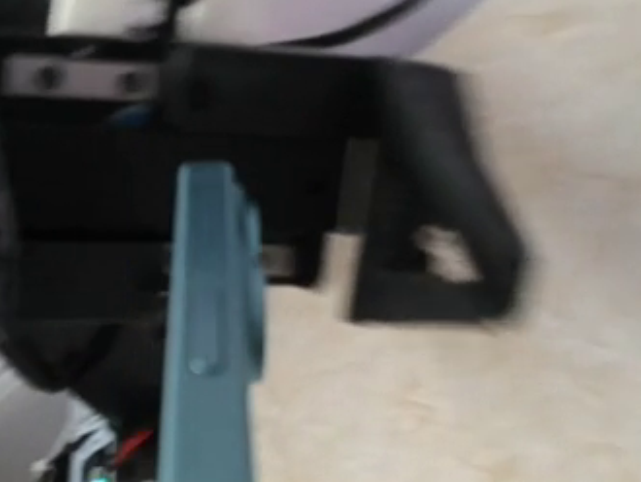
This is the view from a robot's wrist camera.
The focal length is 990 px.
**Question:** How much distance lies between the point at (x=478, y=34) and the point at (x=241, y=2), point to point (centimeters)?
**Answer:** They're about 48 centimeters apart.

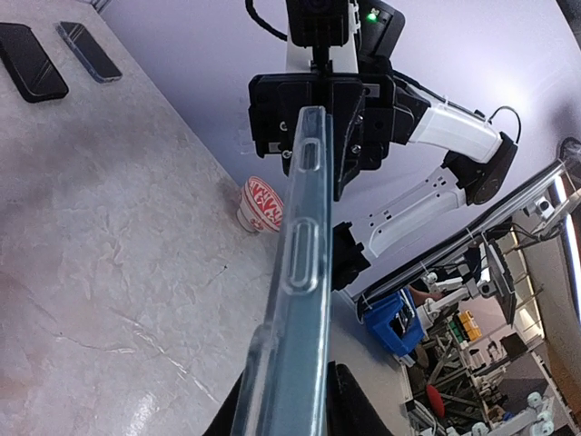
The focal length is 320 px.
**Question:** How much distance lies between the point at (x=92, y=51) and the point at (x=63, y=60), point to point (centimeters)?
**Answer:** They're about 7 centimeters apart.

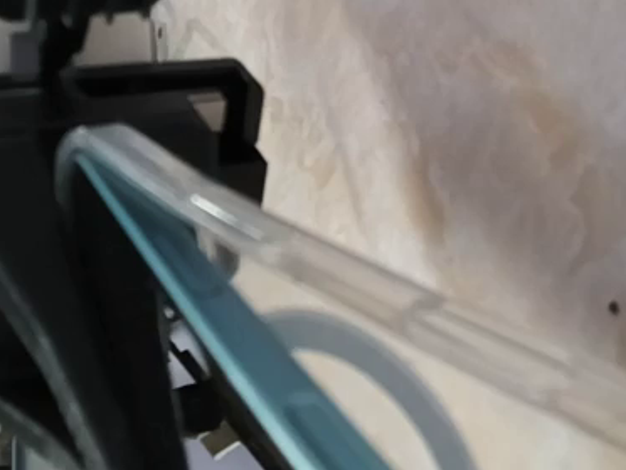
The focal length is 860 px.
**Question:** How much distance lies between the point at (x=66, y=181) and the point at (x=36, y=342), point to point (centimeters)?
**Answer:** They're about 3 centimeters apart.

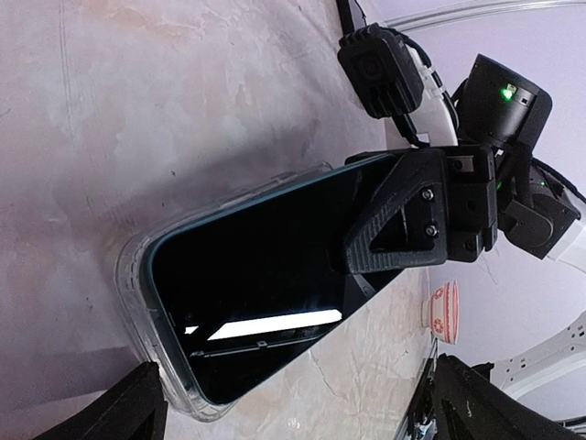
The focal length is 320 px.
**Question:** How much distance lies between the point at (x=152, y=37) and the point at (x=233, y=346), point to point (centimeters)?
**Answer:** They're about 12 centimeters apart.

